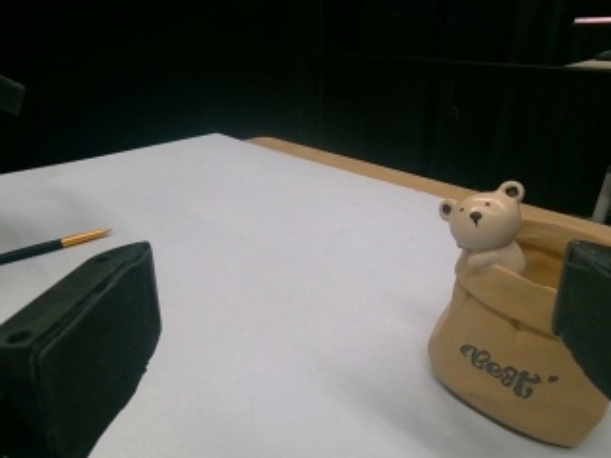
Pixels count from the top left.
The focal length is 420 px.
[request] nearer the camera? the spot at (359, 319) or the spot at (245, 50)
Answer in a sentence.
[reply] The spot at (359, 319) is in front.
[request] nearer the camera? the spot at (310, 136) or the spot at (485, 407)
Answer in a sentence.
[reply] The spot at (485, 407) is in front.
[request] nearer the camera? the spot at (371, 388) or the spot at (373, 134)
Answer in a sentence.
[reply] The spot at (371, 388) is in front.
